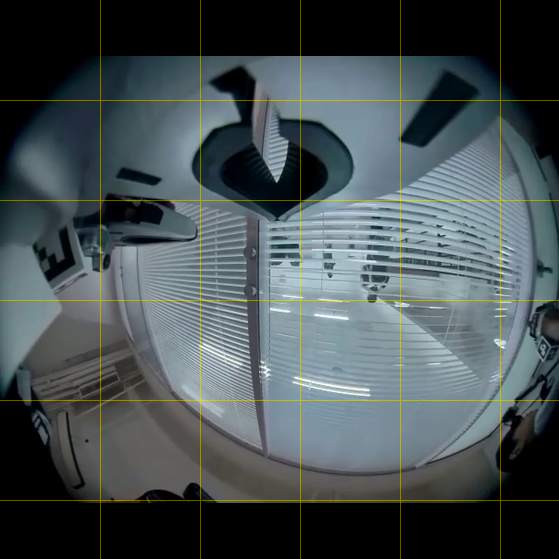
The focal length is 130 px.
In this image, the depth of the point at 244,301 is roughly 14 inches.
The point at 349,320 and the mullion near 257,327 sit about 9 inches from each other.
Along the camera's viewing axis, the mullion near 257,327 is 14 inches out.
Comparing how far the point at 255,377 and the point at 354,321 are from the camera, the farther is the point at 255,377.
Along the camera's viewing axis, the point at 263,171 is 3 inches out.
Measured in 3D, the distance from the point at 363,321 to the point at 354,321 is 1 inch.
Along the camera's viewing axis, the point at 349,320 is 11 inches out.
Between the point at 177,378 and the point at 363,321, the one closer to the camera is the point at 363,321.
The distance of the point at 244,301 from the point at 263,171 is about 13 inches.
